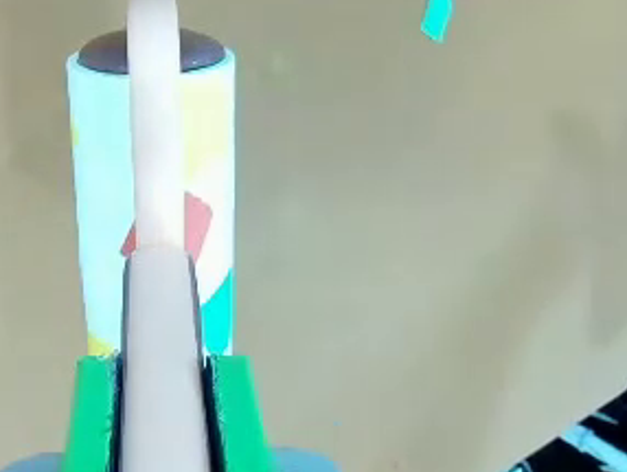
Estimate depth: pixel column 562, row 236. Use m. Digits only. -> 0.631
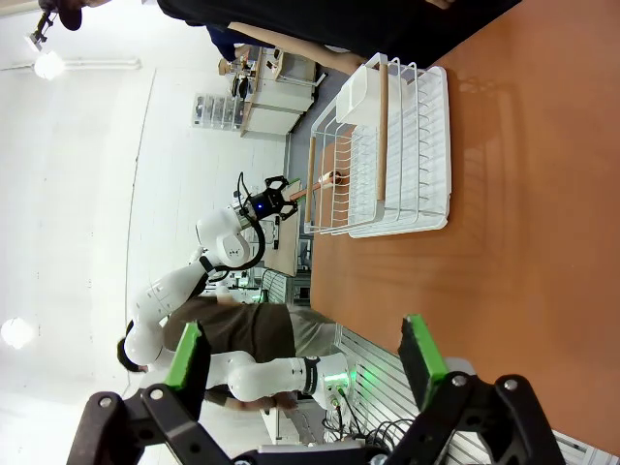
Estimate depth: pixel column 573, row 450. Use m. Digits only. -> 0.302
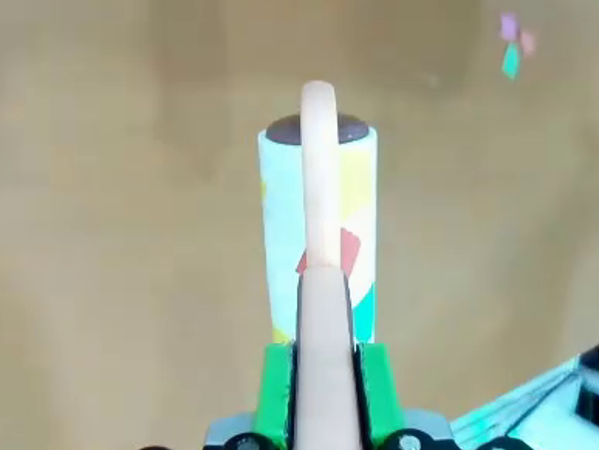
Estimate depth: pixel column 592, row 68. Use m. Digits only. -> 0.619
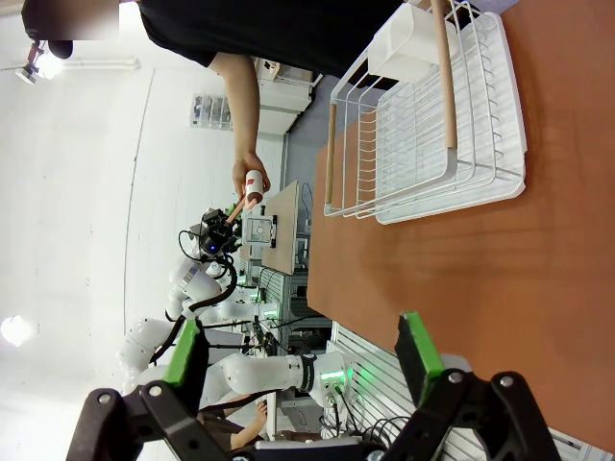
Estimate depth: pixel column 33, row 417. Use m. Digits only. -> 2.777
